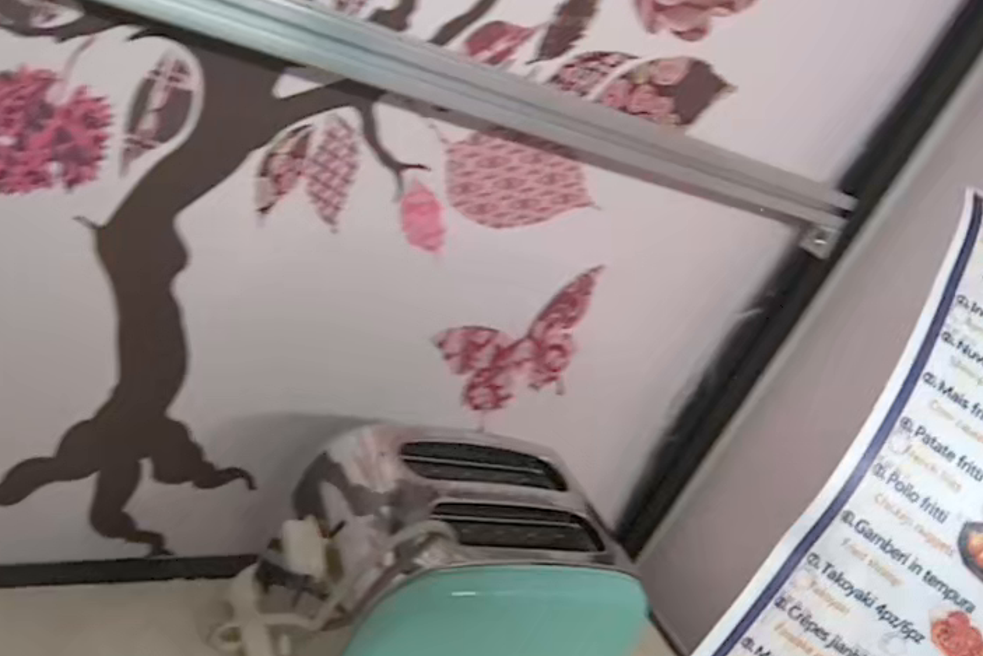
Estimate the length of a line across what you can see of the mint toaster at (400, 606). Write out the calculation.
Actual span ≈ 30.0 cm
Edge pixels: (233, 615), (643, 595)
Span in pixels = sqrt((643 - 233)^2 + (615 - 595)^2) = 410 px
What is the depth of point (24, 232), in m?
0.583
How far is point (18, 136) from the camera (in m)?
0.547
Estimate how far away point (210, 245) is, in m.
0.654
